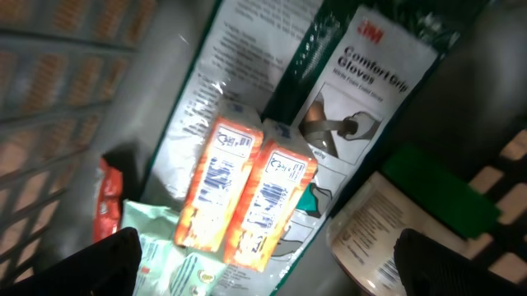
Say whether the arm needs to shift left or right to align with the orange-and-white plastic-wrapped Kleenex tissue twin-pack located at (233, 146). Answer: left
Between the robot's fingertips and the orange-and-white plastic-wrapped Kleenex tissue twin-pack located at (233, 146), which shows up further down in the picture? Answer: In the picture, the robot's fingertips appear further down.
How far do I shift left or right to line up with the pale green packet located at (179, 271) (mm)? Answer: I'd say 58 millimetres left.
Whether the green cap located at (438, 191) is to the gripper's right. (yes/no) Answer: Yes.
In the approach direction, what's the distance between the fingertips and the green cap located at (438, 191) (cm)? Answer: Roughly 5.0 centimetres.
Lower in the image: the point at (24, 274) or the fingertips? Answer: The point at (24, 274) is lower in the image.
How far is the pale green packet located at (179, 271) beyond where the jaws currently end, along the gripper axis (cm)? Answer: That'd be 5.6 centimetres.
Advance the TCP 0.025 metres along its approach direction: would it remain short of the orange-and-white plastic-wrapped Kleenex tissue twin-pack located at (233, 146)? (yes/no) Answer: Yes.
